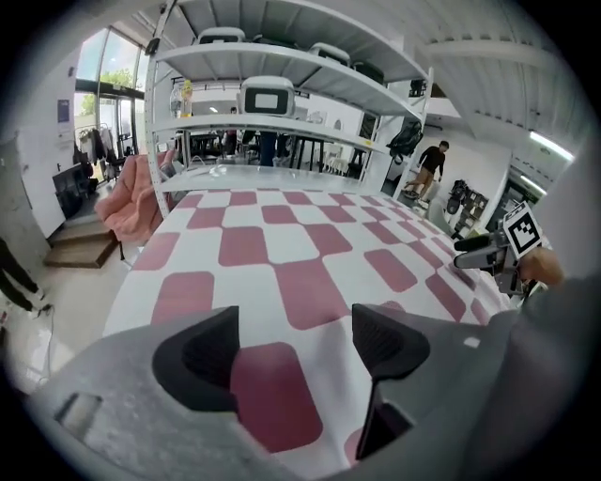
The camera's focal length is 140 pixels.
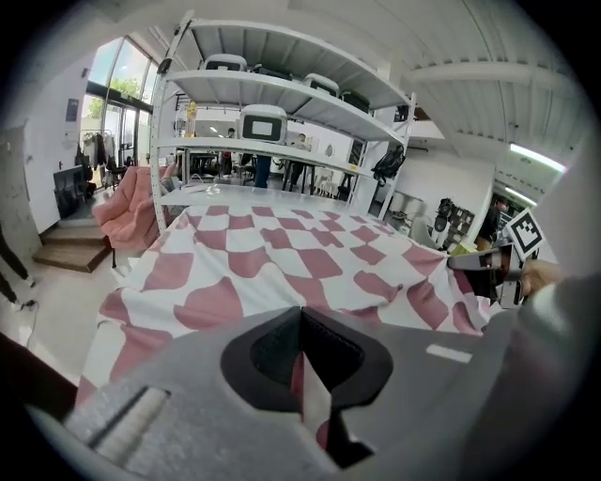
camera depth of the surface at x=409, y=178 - 3.97 m
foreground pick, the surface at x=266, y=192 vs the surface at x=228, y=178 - the surface at x=266, y=192
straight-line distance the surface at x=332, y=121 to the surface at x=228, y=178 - 4.54 m
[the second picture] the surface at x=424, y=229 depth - 1.05 m
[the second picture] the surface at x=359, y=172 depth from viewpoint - 1.06 m
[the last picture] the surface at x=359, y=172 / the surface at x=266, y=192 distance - 0.85 m
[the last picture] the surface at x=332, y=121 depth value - 1.16 m
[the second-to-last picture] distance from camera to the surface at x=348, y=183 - 1.34 m
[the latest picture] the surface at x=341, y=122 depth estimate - 1.12 m
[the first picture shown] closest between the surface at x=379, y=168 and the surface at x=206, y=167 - the surface at x=206, y=167
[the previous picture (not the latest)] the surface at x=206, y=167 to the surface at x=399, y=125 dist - 2.04 m
